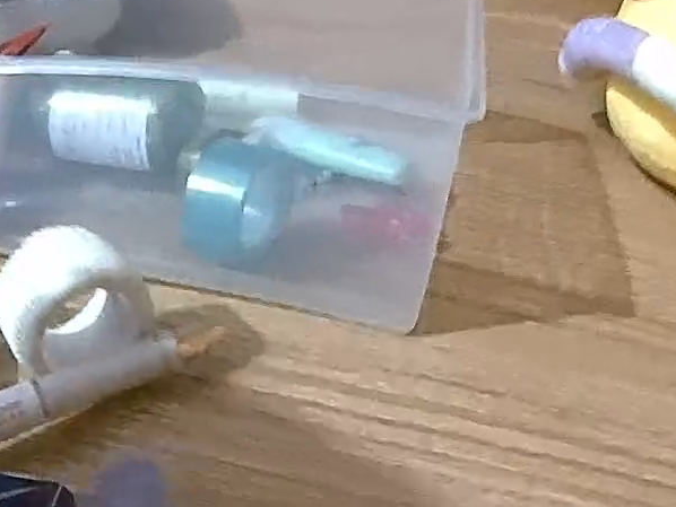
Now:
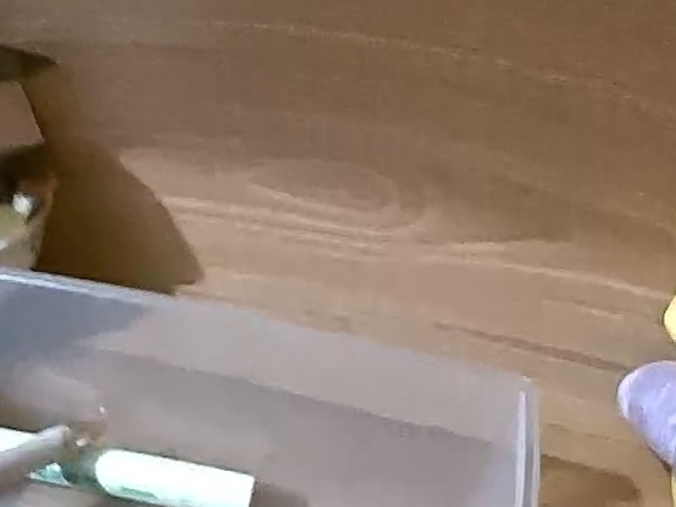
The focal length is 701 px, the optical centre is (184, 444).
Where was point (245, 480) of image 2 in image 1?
[292, 92]
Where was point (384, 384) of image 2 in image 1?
[385, 7]
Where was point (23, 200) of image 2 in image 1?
out of view
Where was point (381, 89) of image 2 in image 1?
out of view
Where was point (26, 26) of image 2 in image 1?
out of view
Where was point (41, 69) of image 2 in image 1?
out of view
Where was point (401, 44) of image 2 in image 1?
out of view
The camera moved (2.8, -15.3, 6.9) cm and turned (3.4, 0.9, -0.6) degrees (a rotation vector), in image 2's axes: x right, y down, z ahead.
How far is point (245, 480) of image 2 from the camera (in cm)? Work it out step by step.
In image 1: (292, 92)
Lens distortion: too large to triangulate
Depth ≈ 22.5 cm
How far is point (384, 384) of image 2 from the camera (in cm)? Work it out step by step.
In image 1: (385, 7)
Lens distortion: too large to triangulate
Depth ≈ 18.8 cm
